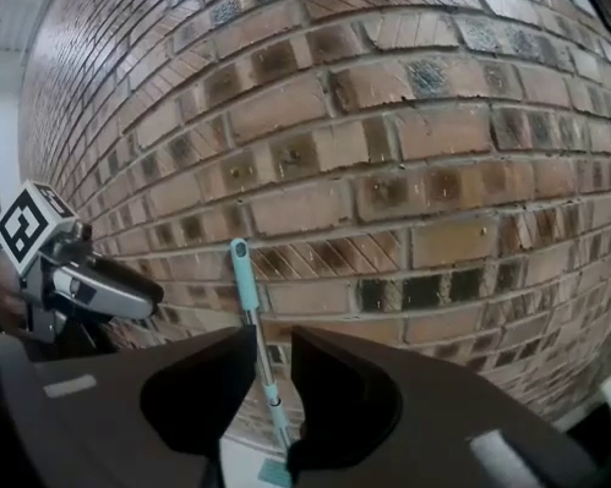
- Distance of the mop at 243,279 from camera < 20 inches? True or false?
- True
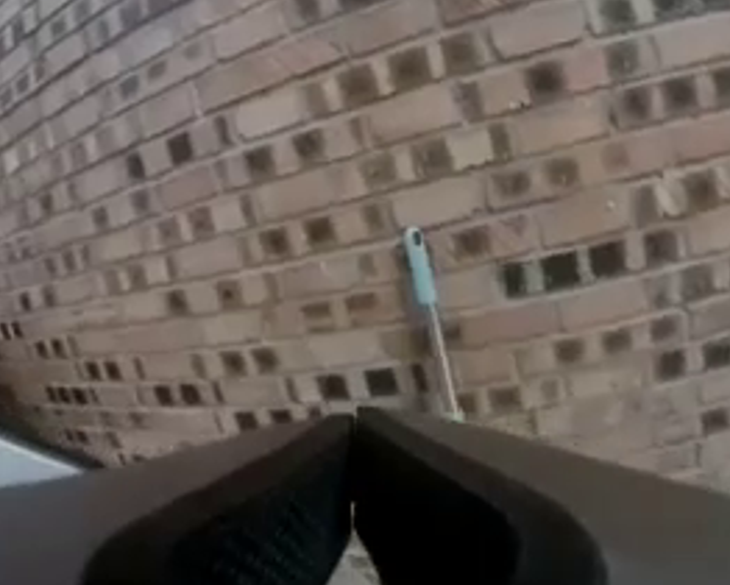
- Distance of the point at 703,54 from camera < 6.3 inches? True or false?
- False
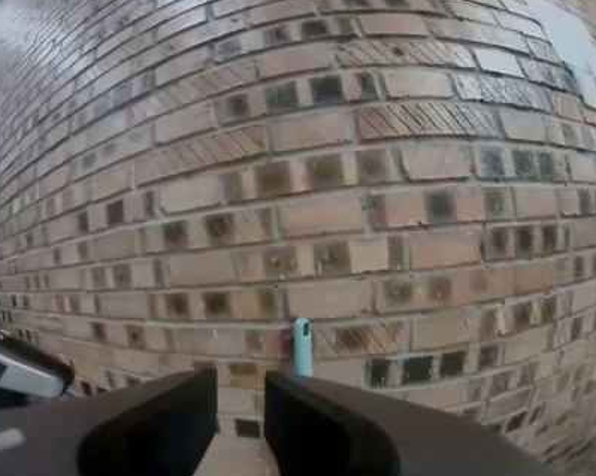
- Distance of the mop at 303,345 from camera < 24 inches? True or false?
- True
